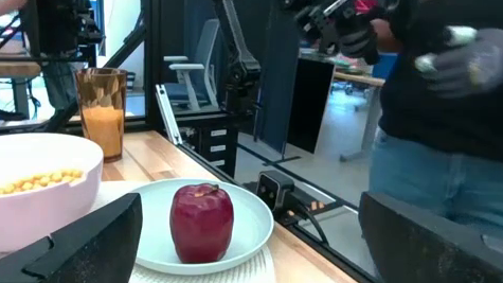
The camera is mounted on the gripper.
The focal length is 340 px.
- width (the apple seen at [201, 212]) (cm): 6
- range to the apple seen at [201, 212] (cm): 32
